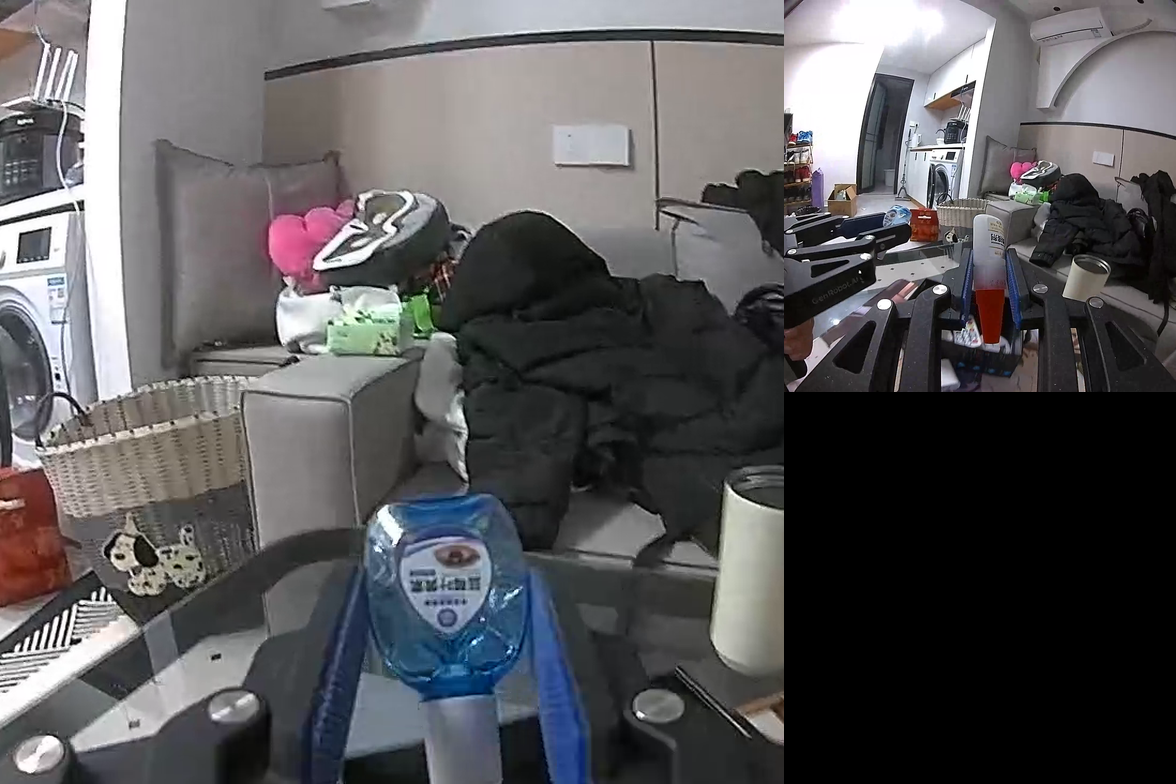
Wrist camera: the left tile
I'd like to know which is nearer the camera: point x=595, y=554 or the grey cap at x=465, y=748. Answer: the grey cap at x=465, y=748
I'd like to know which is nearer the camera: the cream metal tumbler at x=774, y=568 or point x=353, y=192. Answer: the cream metal tumbler at x=774, y=568
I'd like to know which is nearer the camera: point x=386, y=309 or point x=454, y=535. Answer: point x=454, y=535
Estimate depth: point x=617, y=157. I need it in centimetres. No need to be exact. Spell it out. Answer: one hundred thirty-seven centimetres
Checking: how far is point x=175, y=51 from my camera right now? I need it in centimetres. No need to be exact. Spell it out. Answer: one hundred forty centimetres
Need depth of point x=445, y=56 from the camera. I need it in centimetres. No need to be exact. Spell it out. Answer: one hundred fifty centimetres
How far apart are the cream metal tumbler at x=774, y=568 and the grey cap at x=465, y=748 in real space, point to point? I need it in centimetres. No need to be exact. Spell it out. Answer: thirty-four centimetres
